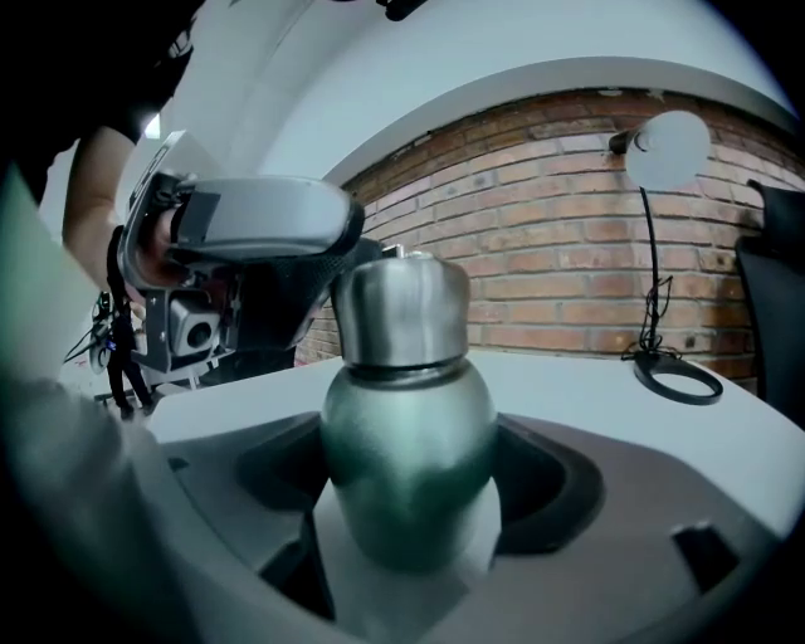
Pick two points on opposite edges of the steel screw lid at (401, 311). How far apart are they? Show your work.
True size ~ 3.2 cm
Edges: (401, 255), (401, 369)
Size in pixels = 369 - 255 = 114 px
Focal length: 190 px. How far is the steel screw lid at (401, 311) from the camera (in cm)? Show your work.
Distance = focal length * true size / size in pixels = 190 * 3.2 / 114 = 5.3 cm
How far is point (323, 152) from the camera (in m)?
0.657
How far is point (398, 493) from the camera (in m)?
0.048
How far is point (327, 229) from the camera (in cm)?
5.8
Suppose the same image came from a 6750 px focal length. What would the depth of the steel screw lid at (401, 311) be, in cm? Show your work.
Distance = focal length * true size / size in pixels = 6750 * 3.2 / 114 = 189.5 cm
